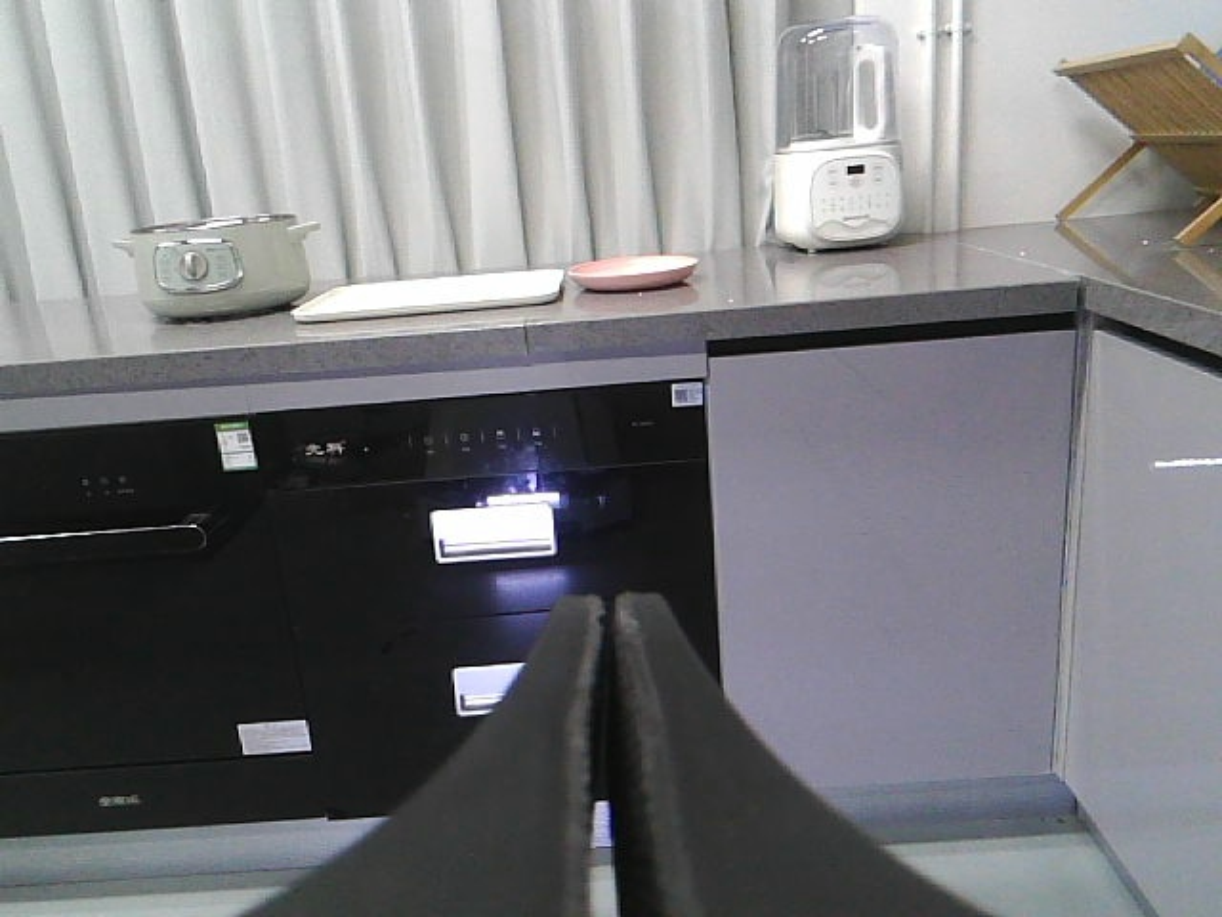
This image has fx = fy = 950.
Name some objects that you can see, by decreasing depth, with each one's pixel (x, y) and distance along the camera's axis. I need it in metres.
1. white blender: [837, 161]; 1.546 m
2. brown wooden rack: [1167, 98]; 1.423 m
3. white cutting board: [367, 300]; 1.418 m
4. silver cooking pot: [231, 264]; 1.378 m
5. pink plate: [619, 274]; 1.375 m

